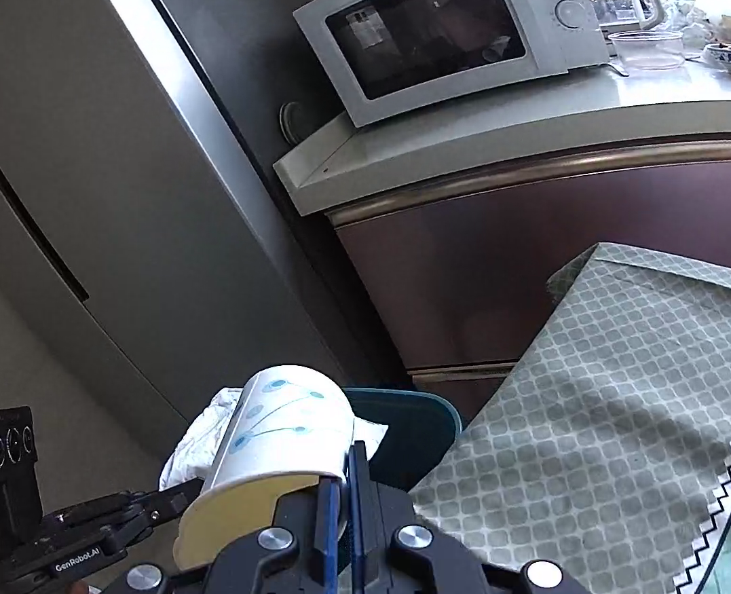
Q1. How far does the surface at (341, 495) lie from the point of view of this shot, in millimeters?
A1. About 98 millimeters from the camera.

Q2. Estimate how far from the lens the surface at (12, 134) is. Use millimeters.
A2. Approximately 491 millimeters.

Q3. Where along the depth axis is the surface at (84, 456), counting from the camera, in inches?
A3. 40.1 inches, roughly.

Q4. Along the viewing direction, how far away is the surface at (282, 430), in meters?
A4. I'd estimate 0.117 meters.

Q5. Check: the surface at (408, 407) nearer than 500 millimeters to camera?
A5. yes

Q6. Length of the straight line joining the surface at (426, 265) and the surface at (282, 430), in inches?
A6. Straight line: 19.1 inches.

